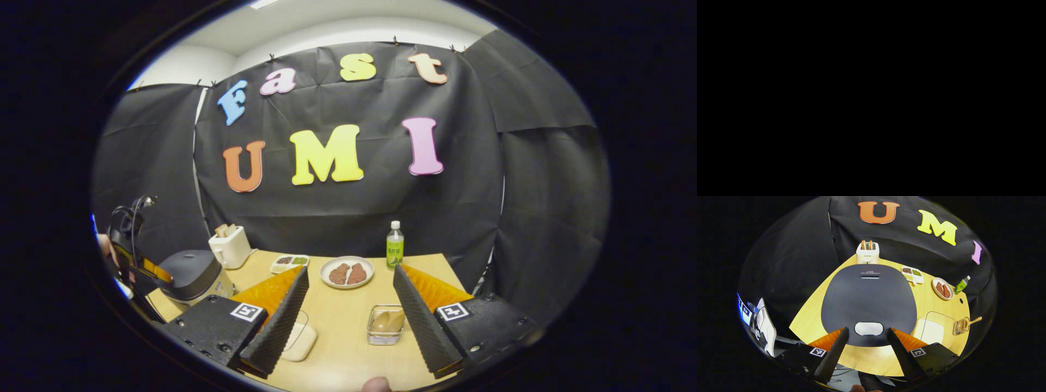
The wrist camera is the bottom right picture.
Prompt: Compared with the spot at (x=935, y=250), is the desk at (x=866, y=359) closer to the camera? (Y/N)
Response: Y.

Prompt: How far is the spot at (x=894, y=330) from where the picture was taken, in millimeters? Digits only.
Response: 129

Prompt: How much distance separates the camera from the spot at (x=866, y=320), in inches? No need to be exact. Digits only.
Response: 6

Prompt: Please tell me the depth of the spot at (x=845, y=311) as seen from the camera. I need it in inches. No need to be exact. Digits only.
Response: 6

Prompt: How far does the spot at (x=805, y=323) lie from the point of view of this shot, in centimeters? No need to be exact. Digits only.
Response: 31

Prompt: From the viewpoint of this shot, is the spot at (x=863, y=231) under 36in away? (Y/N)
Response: Y.

